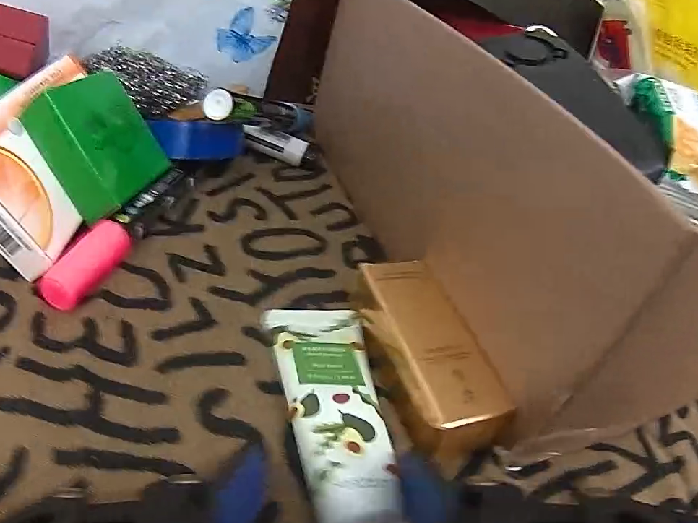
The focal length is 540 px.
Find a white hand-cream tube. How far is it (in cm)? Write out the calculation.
Pixel: (339, 417)
Edges: (294, 440), (381, 415)
Apparent size = √((381 − 294)² + (440 − 415)²) = 91 px
Real size ≈ 3.0 cm
Distance = focal length × real size / apparent size = 540 × 3.0 / 91 = 17.8 cm
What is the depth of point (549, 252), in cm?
16.1
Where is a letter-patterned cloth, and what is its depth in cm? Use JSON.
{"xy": [17, 388], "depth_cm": 15.6}
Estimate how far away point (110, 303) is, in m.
0.20
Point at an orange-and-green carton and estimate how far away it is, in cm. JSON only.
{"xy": [46, 179], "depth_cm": 19.5}
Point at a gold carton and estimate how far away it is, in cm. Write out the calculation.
Pixel: (436, 360)
Edges: (381, 377), (470, 330)
Apparent size = √((470 − 381)² + (377 − 330)²) = 101 px
Real size ≈ 3.9 cm
Distance = focal length × real size / apparent size = 540 × 3.9 / 101 = 20.9 cm
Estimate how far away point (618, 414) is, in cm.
19.2
